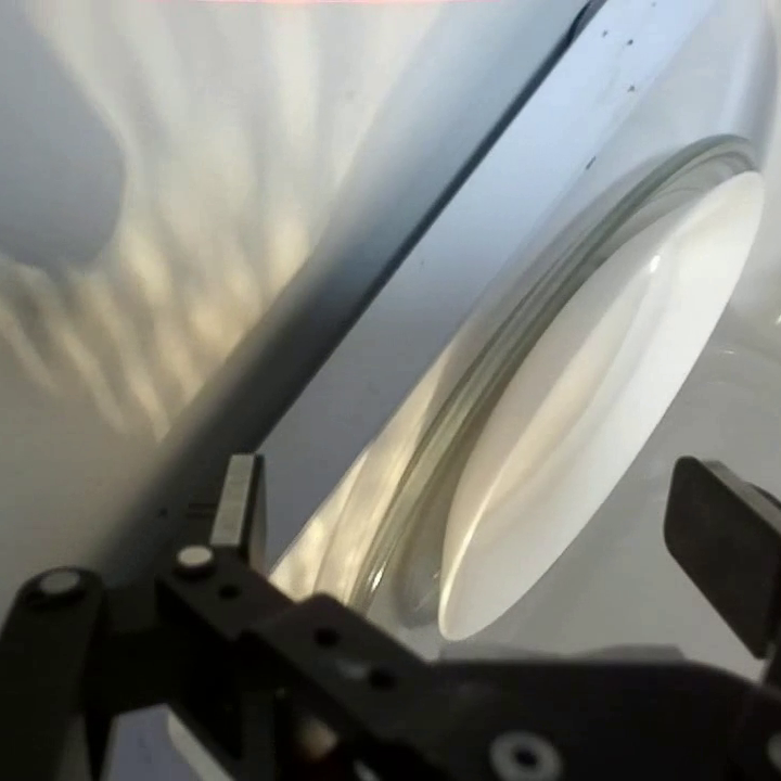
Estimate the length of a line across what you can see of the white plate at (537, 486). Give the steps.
True span ~ 17.8 cm
Edges: (438, 620), (734, 176)
Span in pixels = sqrt((734 - 438)**2 + (620 - 176)**2) = 534 px
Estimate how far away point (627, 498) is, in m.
0.426
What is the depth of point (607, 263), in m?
0.214
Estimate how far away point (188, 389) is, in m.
0.199
